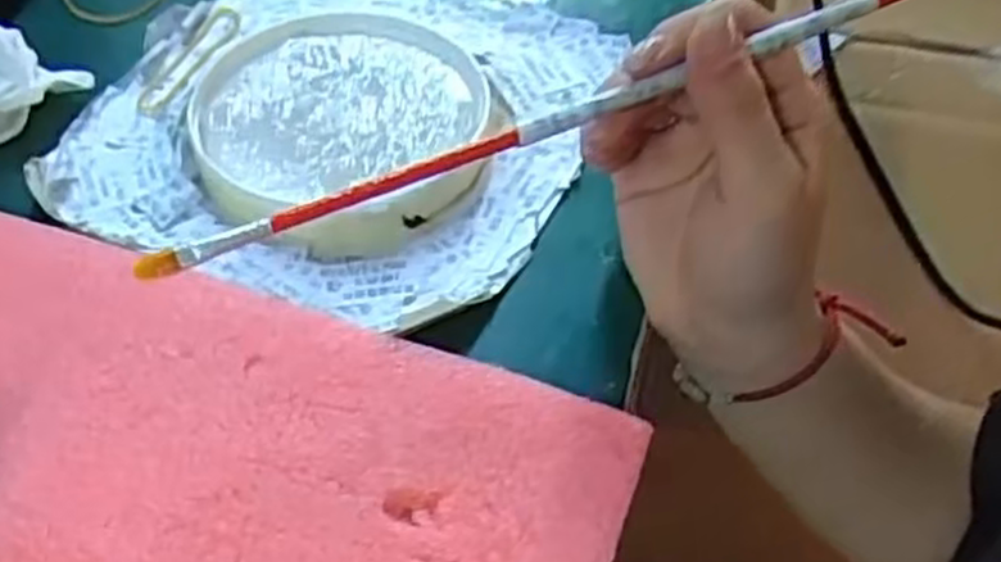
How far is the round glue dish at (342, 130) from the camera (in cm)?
41.5
